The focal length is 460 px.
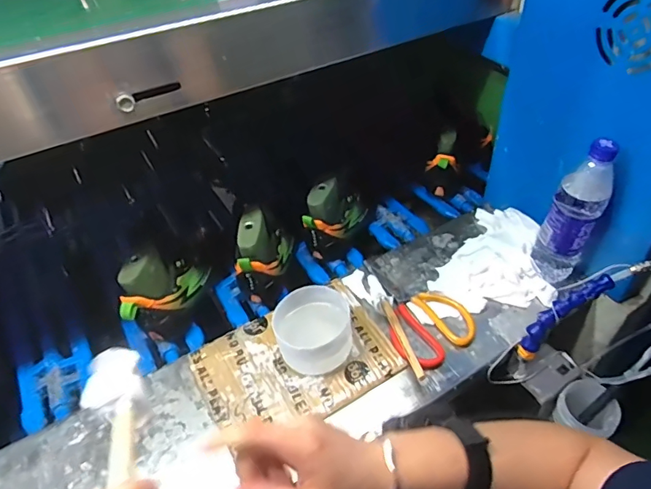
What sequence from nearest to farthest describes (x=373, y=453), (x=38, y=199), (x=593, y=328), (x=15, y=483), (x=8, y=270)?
(x=373, y=453), (x=15, y=483), (x=593, y=328), (x=8, y=270), (x=38, y=199)

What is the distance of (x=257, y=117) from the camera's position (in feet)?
3.622

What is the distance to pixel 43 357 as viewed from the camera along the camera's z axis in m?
0.704

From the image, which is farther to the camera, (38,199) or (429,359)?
(38,199)

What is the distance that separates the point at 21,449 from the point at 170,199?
1.688ft

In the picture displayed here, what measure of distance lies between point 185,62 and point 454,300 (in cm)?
66.4

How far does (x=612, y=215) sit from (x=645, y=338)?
0.787 ft

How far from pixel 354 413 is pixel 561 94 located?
1.718ft

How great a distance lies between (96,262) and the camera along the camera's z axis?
0.830m

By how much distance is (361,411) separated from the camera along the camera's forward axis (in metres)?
0.552

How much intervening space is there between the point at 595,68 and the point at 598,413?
471 millimetres

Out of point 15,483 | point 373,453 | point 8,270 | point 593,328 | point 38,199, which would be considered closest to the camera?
point 373,453

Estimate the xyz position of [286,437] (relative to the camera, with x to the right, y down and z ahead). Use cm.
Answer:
(-2.5, 12.8, 30.9)

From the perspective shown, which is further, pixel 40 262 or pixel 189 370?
pixel 40 262

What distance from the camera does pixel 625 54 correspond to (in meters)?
0.521

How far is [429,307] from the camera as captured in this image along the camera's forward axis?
2.153 feet

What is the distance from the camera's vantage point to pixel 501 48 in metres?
0.663

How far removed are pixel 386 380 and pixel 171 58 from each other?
2.240 feet

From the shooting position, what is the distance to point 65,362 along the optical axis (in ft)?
2.260

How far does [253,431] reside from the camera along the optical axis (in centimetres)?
30.9

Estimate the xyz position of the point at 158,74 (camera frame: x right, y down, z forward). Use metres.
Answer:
(-0.296, -0.303, 0.855)

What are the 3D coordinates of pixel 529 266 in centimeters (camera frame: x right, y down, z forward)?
(31.0, 3.3, 67.3)

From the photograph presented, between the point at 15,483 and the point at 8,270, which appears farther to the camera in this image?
the point at 8,270
